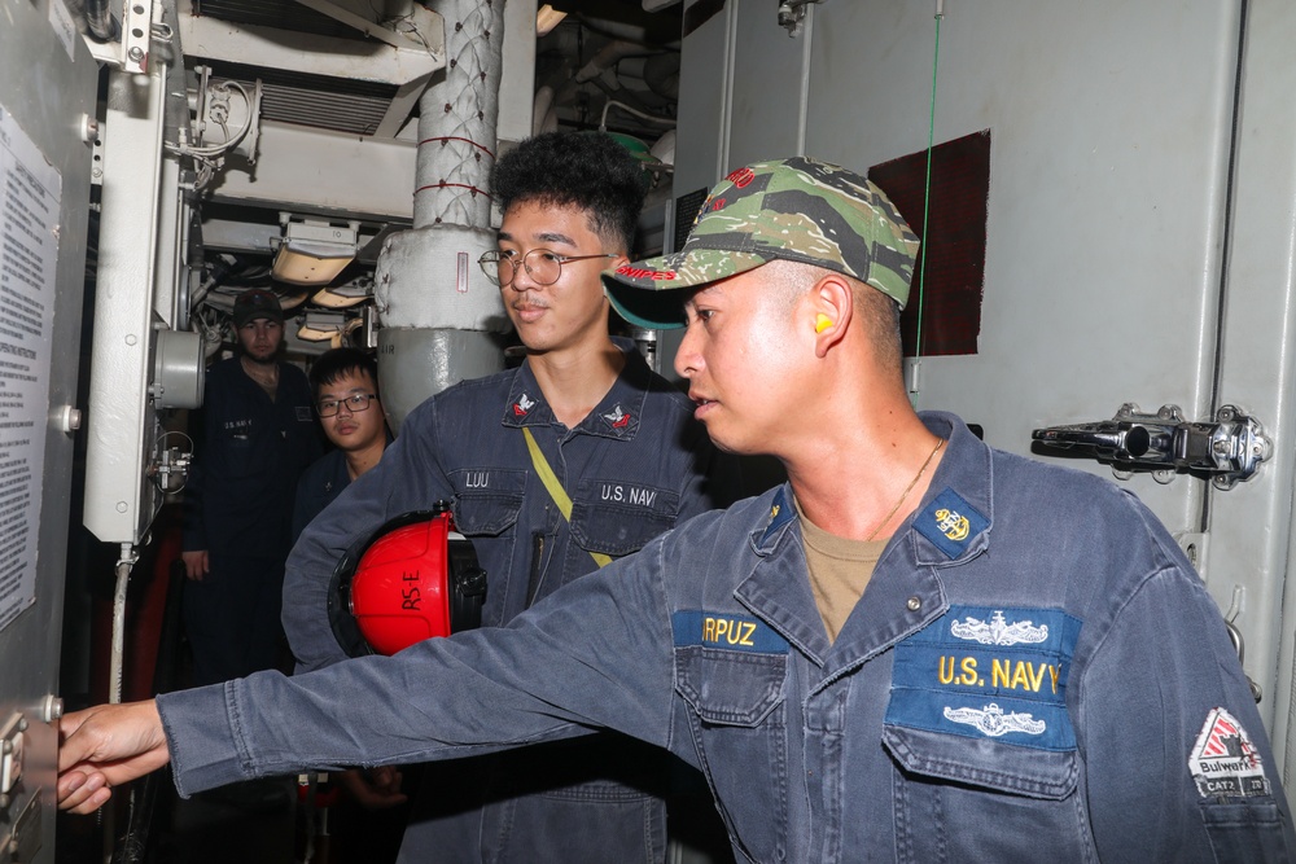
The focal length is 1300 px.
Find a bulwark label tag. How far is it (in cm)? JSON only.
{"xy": [1226, 759], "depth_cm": 100.7}
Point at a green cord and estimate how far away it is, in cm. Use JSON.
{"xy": [928, 196], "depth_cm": 156.8}
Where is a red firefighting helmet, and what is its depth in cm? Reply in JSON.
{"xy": [406, 586], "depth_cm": 152.2}
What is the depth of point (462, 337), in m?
1.988
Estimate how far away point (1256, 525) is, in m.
1.173
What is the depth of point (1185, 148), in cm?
124.4
